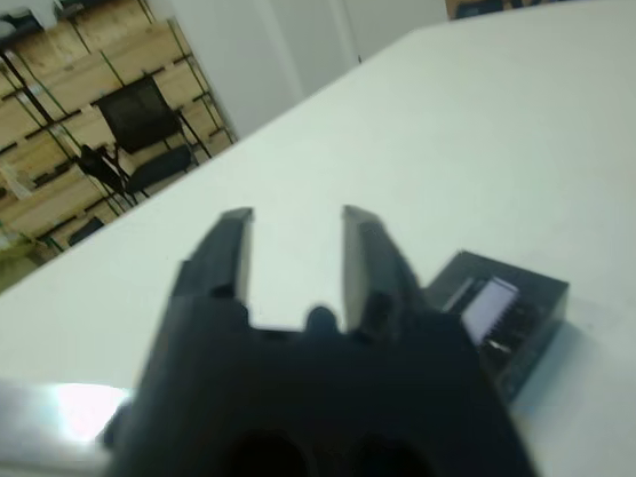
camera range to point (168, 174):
81.5 inches
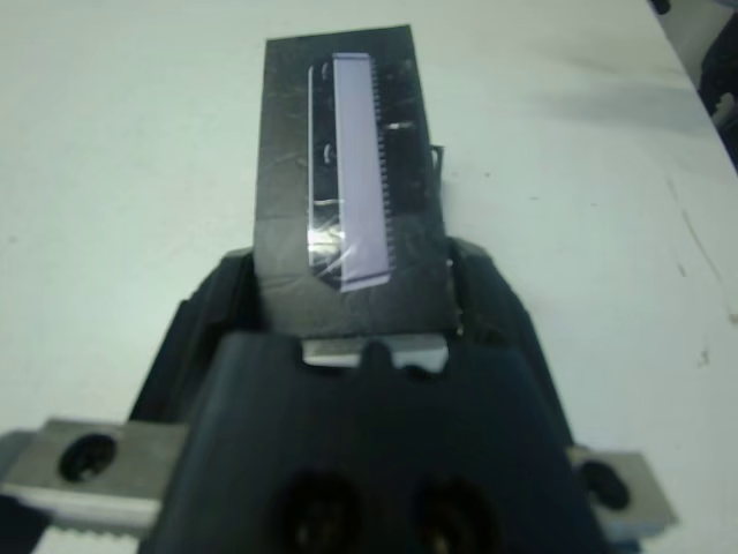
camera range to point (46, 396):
6.0 inches
